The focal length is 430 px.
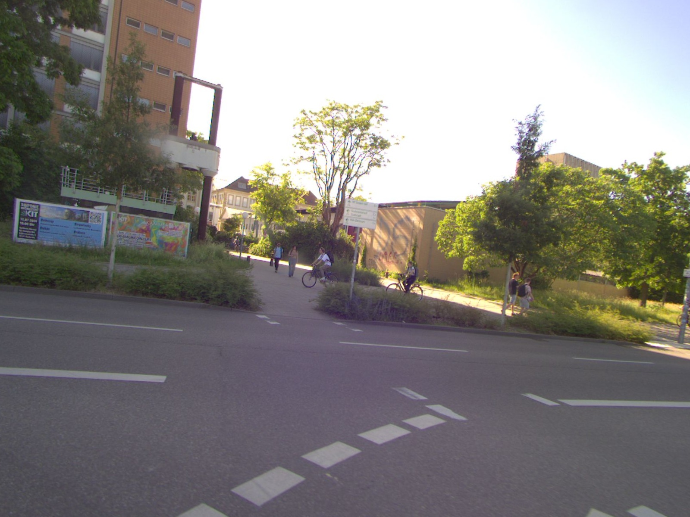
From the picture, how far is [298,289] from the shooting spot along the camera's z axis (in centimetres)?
1727

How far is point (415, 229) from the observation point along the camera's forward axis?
3330cm

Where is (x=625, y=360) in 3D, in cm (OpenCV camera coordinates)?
(747, 263, 1126)

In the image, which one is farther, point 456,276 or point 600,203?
point 456,276

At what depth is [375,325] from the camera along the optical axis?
12.0 m

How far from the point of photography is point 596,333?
15.2 m

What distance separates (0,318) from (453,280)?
102ft

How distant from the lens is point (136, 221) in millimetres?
19409

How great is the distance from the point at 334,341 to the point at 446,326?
5551mm

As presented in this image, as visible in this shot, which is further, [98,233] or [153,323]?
[98,233]

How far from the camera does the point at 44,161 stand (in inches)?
981

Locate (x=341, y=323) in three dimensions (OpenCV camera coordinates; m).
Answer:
(-0.09, 1.72, 11.60)

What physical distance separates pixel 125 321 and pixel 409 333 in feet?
22.3

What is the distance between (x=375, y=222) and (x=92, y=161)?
7.41m

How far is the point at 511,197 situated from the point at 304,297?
7.76 m

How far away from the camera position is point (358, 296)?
41.8 ft

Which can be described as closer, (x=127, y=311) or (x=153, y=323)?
(x=153, y=323)

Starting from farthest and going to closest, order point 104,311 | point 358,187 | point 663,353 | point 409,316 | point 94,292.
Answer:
point 358,187 → point 663,353 → point 409,316 → point 94,292 → point 104,311

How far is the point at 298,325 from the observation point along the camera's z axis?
33.8 ft

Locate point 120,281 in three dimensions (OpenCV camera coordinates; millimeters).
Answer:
(-5713, 555, 10817)

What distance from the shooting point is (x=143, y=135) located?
34.4 feet

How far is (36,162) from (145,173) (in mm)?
19070

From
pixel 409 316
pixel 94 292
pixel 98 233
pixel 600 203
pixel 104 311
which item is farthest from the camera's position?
pixel 600 203
